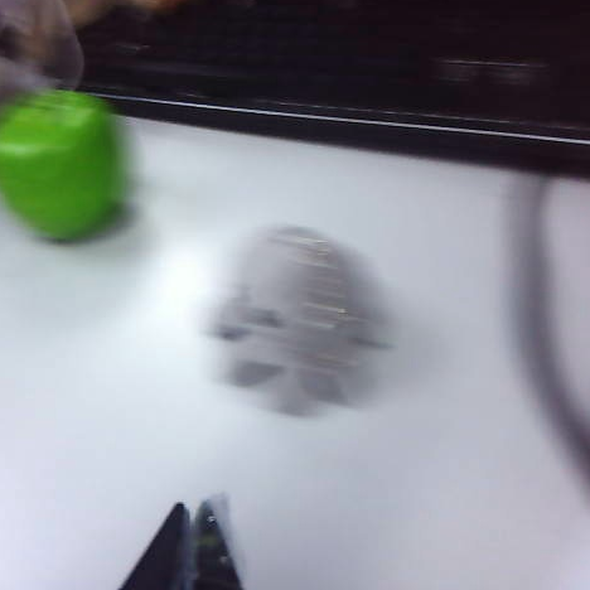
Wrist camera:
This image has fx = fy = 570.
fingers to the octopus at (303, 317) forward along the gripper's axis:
0.12 m.
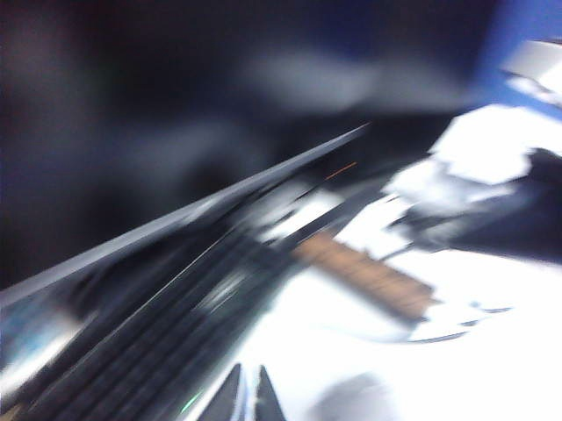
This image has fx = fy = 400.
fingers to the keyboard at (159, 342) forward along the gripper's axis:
0.23 m.
